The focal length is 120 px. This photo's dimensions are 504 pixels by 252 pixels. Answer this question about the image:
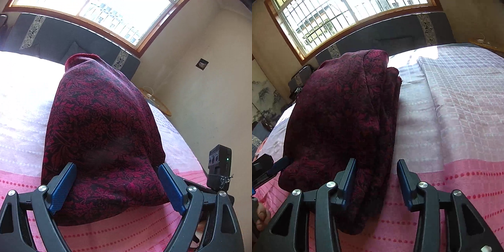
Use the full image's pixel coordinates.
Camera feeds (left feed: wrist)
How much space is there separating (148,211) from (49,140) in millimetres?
182

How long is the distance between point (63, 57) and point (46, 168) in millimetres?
1156

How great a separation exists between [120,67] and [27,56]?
3.519ft

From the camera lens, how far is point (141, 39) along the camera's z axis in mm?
1355

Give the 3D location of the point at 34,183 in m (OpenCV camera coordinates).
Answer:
(-0.107, 0.067, 0.099)

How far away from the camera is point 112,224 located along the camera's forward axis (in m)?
0.114

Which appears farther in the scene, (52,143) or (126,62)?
(126,62)

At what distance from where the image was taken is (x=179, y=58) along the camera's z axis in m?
1.618

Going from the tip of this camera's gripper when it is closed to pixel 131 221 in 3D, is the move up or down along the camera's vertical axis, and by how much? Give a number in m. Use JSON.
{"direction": "down", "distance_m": 0.095}

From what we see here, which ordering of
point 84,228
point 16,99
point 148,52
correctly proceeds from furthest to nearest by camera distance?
point 148,52, point 16,99, point 84,228

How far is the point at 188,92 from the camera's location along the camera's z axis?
1.512 m

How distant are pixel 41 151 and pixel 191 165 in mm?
494

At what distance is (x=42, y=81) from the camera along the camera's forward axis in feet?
0.806

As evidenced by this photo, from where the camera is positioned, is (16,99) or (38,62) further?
(38,62)

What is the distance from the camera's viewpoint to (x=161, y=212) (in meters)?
0.170

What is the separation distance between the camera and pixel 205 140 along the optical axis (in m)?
1.256

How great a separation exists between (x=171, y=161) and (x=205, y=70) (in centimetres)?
168.3

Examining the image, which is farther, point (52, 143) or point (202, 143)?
point (202, 143)

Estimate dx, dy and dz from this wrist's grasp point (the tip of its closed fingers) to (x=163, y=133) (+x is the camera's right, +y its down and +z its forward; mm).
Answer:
(167, -10, 361)

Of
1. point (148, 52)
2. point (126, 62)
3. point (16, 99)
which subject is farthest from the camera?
point (148, 52)

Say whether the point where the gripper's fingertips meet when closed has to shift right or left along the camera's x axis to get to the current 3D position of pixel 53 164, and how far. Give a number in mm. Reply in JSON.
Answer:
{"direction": "left", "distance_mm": 63}

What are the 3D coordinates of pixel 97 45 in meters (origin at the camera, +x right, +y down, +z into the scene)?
(-0.268, -0.803, 0.973)

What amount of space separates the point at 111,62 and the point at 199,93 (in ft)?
3.999

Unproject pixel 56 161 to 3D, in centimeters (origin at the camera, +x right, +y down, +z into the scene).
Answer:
(-7.1, 3.7, 10.4)

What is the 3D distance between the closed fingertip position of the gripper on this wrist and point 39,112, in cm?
16.6

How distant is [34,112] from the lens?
0.553 ft

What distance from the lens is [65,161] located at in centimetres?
11.0
